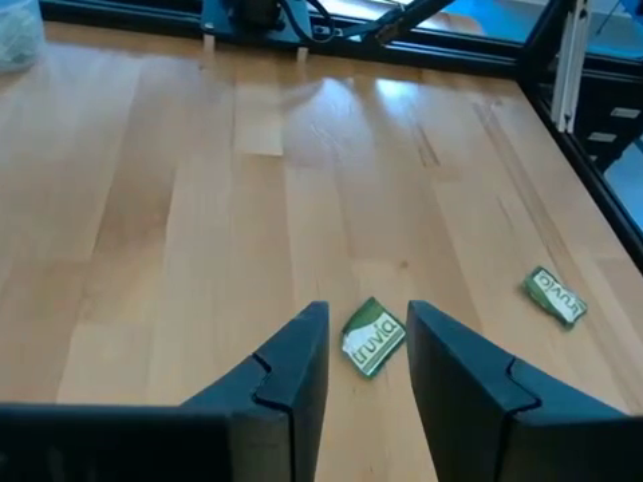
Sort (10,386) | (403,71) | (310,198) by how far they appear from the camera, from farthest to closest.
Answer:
(403,71), (310,198), (10,386)

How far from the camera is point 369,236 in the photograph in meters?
0.362

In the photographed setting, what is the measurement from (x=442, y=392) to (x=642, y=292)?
0.410 metres

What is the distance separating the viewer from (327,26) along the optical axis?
1.719ft

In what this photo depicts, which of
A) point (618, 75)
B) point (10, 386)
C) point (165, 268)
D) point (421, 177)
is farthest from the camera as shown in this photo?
point (618, 75)

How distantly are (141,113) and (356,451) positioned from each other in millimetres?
340

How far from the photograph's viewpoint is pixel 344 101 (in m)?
0.479

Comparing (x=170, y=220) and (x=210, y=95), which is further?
(x=210, y=95)

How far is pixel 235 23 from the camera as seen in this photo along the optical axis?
48.7 cm

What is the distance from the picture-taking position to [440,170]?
437mm

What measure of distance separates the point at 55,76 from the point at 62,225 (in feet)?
0.614

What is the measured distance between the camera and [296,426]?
62 mm

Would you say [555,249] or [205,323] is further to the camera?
[555,249]

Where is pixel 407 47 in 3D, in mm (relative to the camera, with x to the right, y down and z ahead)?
(109, -244, 550)

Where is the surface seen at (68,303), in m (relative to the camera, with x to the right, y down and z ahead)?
(-0.162, 0.040, 0.273)

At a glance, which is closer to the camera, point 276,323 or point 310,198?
point 276,323

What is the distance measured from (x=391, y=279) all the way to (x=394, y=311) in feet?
0.094

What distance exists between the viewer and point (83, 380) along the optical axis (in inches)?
9.69

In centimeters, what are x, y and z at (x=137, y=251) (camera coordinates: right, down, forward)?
(-13.2, 0.7, 30.7)

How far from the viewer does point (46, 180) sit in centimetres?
33.0

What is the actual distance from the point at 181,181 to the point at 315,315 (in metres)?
0.293

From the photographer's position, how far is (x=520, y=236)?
1.314ft

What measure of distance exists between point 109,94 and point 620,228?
523mm
